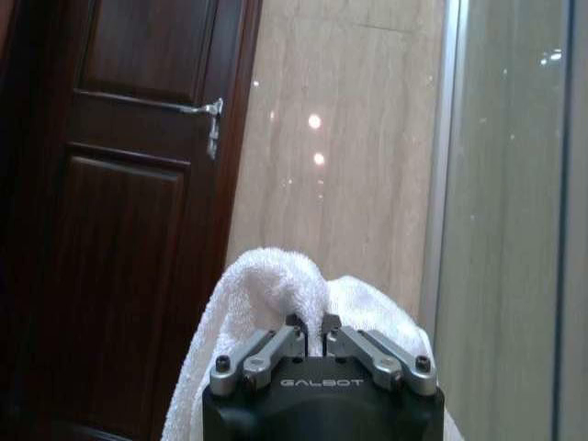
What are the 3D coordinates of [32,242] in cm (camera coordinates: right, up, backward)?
(-82.3, -3.5, -91.7)

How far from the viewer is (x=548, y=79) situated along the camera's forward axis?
420mm

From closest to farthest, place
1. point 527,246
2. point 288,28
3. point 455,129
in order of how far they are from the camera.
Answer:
point 527,246 < point 455,129 < point 288,28

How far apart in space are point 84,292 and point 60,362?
0.165 meters

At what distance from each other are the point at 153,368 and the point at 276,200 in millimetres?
508

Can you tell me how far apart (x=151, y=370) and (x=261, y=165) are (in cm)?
54.1

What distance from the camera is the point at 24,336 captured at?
2.920 feet

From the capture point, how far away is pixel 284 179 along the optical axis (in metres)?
0.779

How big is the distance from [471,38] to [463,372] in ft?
1.923

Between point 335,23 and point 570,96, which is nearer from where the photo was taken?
point 570,96

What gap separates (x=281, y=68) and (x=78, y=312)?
0.805 m

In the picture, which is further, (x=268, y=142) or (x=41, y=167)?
(x=41, y=167)

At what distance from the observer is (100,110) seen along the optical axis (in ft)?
3.117

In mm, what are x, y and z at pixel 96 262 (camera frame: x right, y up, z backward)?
(-610, -80, -899)

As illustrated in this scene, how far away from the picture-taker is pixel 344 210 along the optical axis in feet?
2.489

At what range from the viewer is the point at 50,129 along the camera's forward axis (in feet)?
3.127

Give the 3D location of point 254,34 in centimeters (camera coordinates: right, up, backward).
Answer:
(-12.1, 39.7, -81.9)

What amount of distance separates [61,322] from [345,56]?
101.3cm

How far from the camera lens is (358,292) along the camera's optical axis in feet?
0.782

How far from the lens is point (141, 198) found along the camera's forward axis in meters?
0.907

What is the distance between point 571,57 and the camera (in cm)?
38.6

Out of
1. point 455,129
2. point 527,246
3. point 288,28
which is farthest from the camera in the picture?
point 288,28
